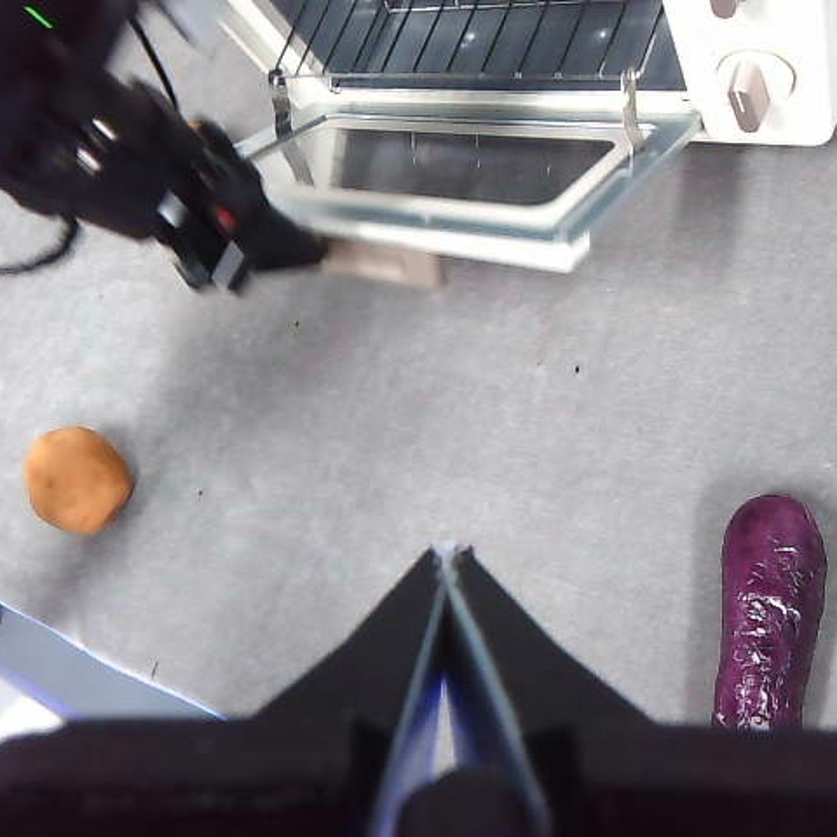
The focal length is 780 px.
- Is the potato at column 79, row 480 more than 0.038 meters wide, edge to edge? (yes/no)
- Yes.
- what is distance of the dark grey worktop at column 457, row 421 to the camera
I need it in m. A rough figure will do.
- Roughly 0.48 meters.
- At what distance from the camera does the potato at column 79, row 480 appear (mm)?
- Roughly 537 millimeters.
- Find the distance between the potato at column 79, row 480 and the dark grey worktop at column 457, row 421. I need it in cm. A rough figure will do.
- Roughly 27 centimeters.
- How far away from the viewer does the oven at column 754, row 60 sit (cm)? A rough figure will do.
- Roughly 37 centimeters.
